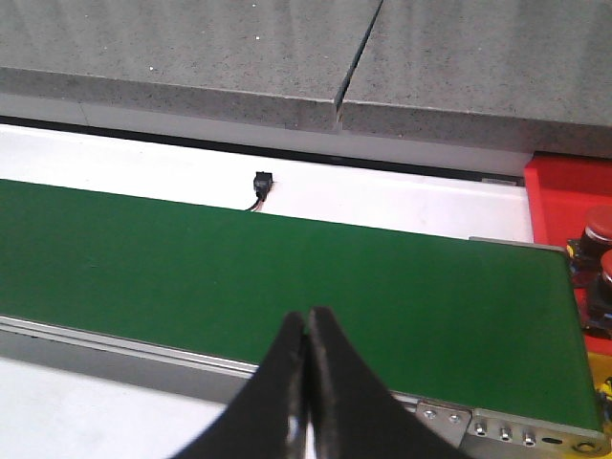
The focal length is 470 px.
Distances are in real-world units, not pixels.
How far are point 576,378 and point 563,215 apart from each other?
0.250m

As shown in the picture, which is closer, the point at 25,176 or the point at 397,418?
the point at 397,418

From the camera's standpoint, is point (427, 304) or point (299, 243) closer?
point (427, 304)

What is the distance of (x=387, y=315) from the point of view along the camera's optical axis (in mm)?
349

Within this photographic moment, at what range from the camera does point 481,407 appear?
296 millimetres

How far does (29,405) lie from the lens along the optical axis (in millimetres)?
383

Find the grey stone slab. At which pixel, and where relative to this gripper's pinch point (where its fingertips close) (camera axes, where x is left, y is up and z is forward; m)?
[192, 49], offset (0.153, 0.261, 0.525)

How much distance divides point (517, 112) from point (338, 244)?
9.90 inches

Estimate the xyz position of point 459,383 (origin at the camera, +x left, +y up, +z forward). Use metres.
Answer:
(-0.101, -0.107, 0.308)

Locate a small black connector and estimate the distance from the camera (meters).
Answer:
(260, 185), 0.555 meters

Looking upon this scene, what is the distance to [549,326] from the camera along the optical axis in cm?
33.8

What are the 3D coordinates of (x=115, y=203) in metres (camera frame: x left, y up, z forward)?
(0.180, 0.015, 0.454)

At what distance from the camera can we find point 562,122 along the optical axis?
18.87 inches

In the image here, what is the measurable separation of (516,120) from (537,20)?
276 mm

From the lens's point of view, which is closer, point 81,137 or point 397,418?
point 397,418

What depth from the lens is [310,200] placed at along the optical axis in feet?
1.805

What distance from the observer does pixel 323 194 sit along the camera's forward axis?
1.824 ft

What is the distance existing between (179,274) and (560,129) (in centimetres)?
40.1

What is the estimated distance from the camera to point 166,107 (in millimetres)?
596
